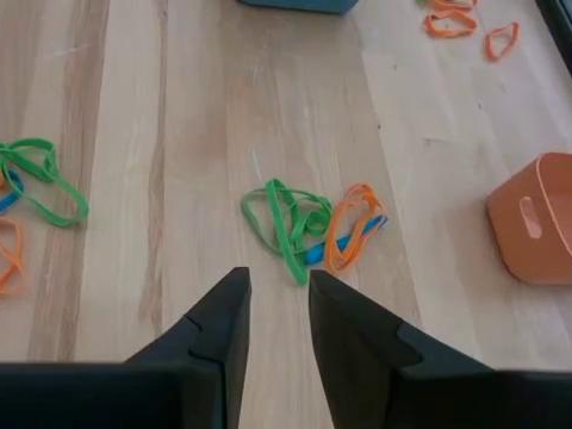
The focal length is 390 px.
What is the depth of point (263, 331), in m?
0.25
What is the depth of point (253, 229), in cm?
27.2
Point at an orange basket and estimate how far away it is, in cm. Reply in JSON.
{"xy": [549, 249], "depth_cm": 28.0}
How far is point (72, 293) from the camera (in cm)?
22.3
